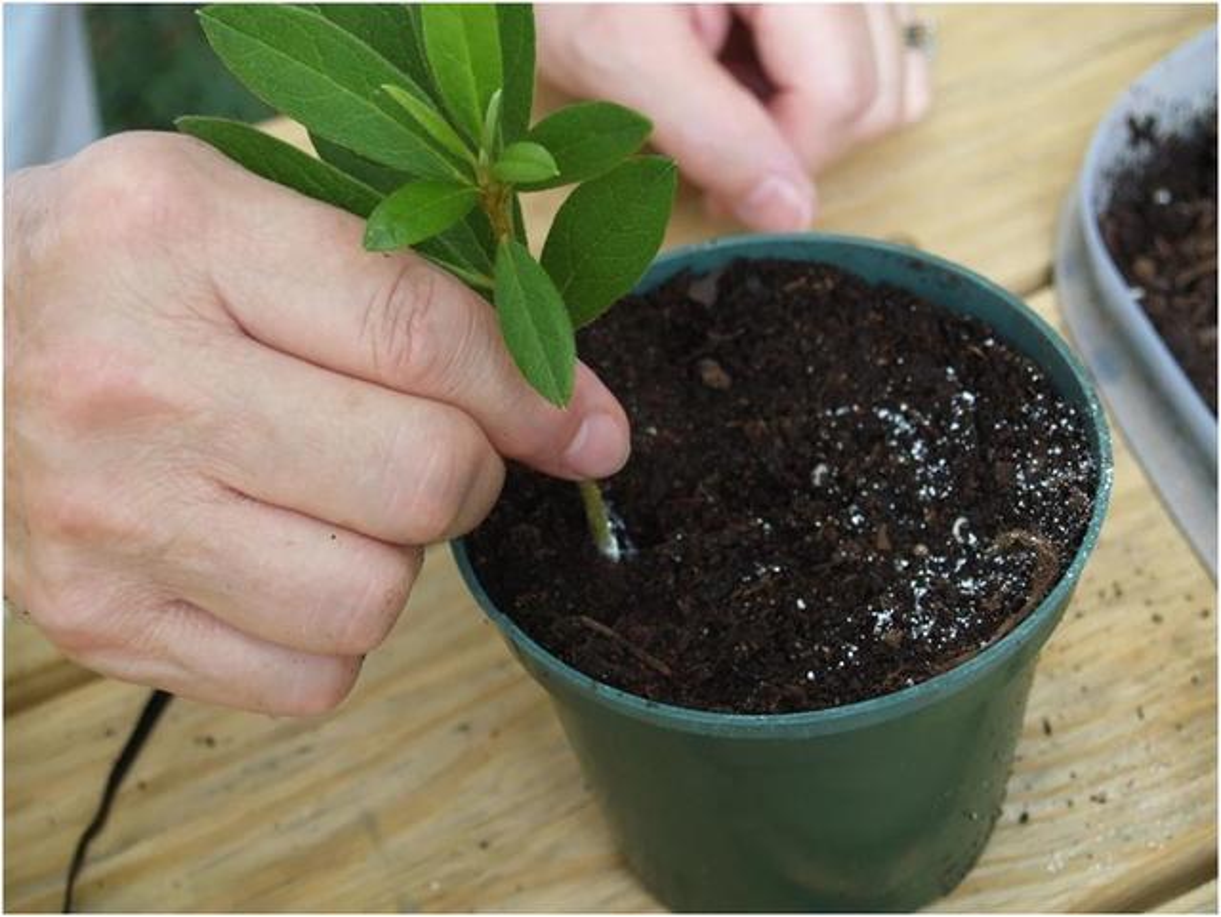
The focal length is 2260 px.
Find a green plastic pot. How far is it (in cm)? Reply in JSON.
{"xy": [827, 761], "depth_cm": 39.4}
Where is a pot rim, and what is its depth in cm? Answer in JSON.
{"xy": [880, 702], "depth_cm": 37.4}
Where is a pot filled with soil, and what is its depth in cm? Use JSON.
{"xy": [809, 567], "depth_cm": 40.7}
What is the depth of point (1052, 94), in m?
0.58
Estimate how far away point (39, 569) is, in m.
0.41
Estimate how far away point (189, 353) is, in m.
0.39
